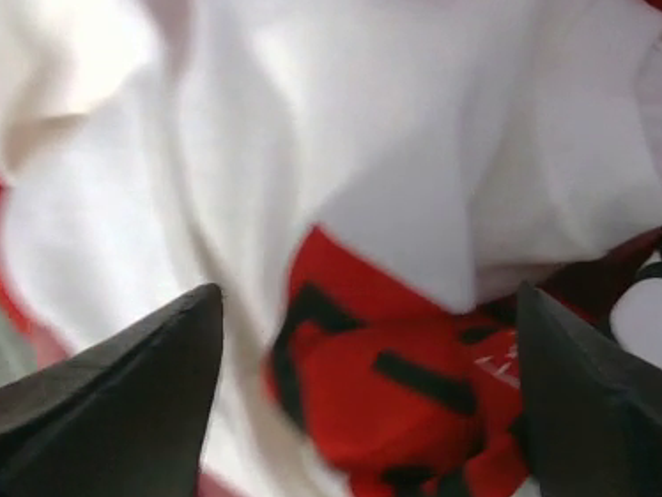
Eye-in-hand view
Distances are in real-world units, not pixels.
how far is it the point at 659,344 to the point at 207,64 12.6cm
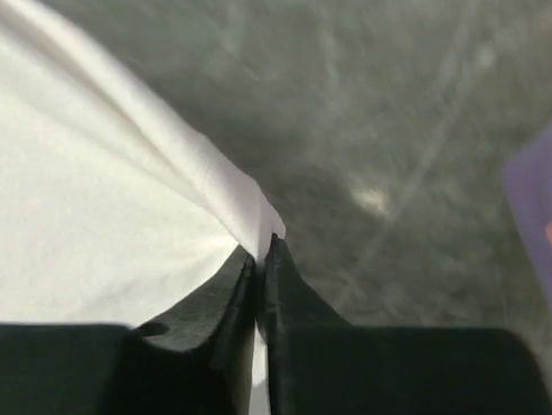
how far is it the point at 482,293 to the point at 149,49 45.6cm
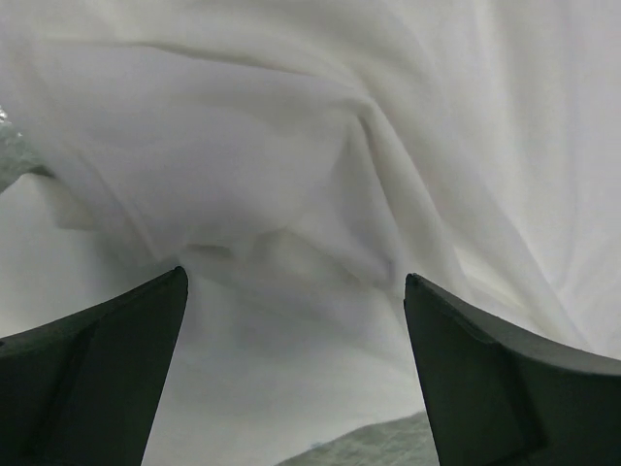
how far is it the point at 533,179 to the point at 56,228 22.2cm
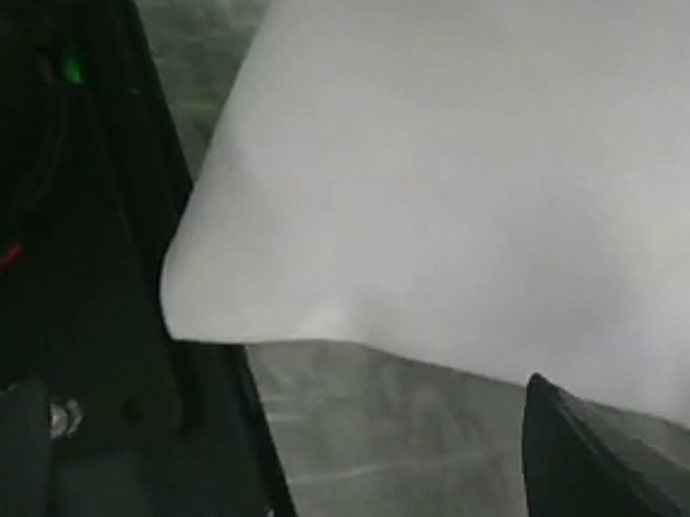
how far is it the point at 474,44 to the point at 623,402 9.0cm
